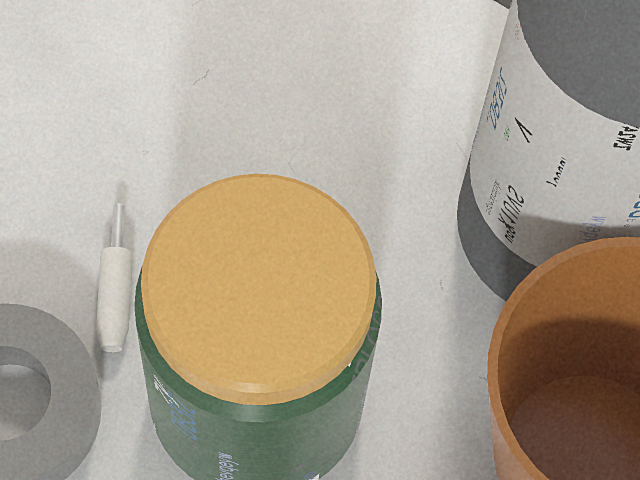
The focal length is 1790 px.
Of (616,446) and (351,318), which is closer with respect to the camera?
(351,318)

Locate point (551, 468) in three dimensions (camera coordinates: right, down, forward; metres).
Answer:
(0.076, 0.075, 0.591)

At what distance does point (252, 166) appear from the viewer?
0.634 metres

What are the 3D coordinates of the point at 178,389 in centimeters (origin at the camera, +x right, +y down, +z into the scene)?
(-4.0, 4.2, 50.4)

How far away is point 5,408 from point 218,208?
0.444ft

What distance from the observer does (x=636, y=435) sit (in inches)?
23.50

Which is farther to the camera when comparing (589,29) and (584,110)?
(584,110)

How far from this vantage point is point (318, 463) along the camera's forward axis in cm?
56.4

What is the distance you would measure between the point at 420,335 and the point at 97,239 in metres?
0.117

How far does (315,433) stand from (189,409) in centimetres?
4.1

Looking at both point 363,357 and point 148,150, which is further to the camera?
point 148,150

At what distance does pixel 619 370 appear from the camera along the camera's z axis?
0.597 m

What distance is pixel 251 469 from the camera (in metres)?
0.549

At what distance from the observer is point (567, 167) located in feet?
1.681

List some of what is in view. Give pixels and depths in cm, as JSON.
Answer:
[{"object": "jar", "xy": [257, 329], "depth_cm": 49.2}]

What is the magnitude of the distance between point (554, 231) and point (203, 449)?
126mm

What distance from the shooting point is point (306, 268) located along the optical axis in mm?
499

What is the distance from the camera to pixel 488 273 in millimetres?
611
